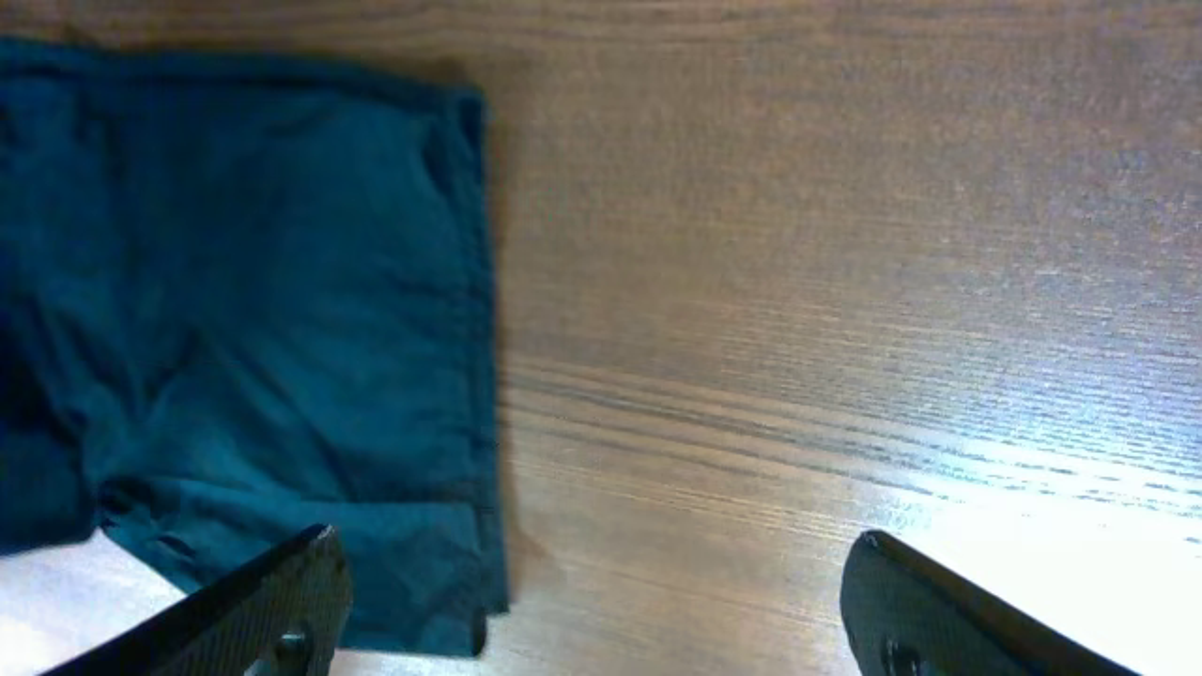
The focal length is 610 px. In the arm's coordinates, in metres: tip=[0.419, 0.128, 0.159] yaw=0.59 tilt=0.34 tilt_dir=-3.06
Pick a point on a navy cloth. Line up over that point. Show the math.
Navy cloth: pixel (248, 378)
Spot straight below the gripper: (720, 319)
Offset right in the picture ≈ -0.235 m
Offset up in the picture ≈ -0.045 m
Picture right, in the arm's axes = (cos(yaw), sin(yaw)) = (cos(0.59), sin(0.59)) = (0.831, 0.556)
Picture up, in the arm's axes = (-sin(yaw), cos(yaw)) = (-0.556, 0.831)
Move = offset right × picture right + offset up × picture up = -0.235 × (0.831, 0.556) + (-0.045) × (-0.556, 0.831) = (-0.170, -0.168) m
Goal = tip + move = (0.419, 0.128) + (-0.170, -0.168) = (0.249, -0.040) m
Distance to move = √((-0.170)² + (-0.168)²) = 0.239 m
Already lined up (within 0.02 m)? 0.239 ≥ 0.02, so no
